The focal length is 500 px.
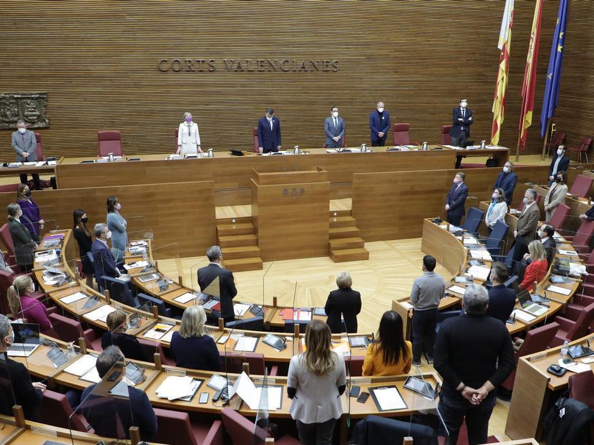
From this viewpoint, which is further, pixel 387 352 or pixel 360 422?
pixel 387 352

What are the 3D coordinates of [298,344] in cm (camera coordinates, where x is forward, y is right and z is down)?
(517, 2, 126)

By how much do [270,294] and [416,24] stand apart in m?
9.36

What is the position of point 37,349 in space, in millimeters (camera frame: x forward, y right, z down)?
(4921, -2508, 1234)

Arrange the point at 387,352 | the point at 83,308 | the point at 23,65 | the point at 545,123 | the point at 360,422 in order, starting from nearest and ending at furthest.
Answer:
the point at 360,422 → the point at 387,352 → the point at 83,308 → the point at 23,65 → the point at 545,123

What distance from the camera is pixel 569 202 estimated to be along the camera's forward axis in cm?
997

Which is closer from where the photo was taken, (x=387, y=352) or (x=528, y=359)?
(x=387, y=352)

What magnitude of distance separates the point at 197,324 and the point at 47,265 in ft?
12.9

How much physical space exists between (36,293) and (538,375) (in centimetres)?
582

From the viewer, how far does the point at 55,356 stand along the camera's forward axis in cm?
481

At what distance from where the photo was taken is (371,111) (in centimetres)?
1407

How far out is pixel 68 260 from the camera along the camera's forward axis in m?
7.97

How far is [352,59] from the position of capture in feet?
44.5

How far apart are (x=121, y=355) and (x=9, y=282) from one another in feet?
12.1

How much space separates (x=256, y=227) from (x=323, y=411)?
6642mm

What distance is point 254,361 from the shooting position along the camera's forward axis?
4.48 metres

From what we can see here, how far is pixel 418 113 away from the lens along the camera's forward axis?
14451mm

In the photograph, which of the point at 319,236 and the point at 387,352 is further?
the point at 319,236

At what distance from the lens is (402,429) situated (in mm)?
3093

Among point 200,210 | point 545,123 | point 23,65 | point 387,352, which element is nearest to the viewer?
point 387,352

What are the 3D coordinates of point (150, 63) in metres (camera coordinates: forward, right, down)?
(12.34, -3.58, -3.89)

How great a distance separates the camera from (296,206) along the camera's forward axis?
31.8ft

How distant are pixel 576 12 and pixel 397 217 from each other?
9483mm
